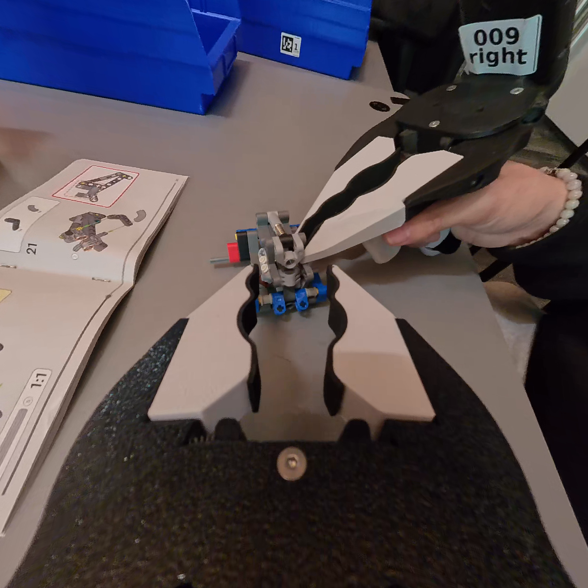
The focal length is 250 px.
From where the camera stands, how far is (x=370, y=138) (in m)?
0.17

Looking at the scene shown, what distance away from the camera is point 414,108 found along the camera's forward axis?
0.541 feet

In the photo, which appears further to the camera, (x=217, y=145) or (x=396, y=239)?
(x=217, y=145)

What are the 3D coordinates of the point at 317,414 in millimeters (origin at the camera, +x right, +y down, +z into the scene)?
(15, 75, 153)

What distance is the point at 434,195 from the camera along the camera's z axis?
128mm

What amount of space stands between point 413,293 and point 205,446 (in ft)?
0.67

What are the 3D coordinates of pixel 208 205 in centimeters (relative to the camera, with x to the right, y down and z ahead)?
(-8.1, -8.4, 23.5)

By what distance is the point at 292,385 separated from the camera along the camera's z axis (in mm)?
160

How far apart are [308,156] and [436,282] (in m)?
0.21

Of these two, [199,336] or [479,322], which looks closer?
[199,336]

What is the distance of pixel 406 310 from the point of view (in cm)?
20.3

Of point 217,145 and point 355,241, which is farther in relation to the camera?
point 217,145

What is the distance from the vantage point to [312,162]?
0.30 meters

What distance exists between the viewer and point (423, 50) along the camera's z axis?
28.85 inches

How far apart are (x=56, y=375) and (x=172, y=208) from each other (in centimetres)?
15.4

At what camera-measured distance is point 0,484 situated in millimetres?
115

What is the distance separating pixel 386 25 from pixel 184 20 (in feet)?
2.35
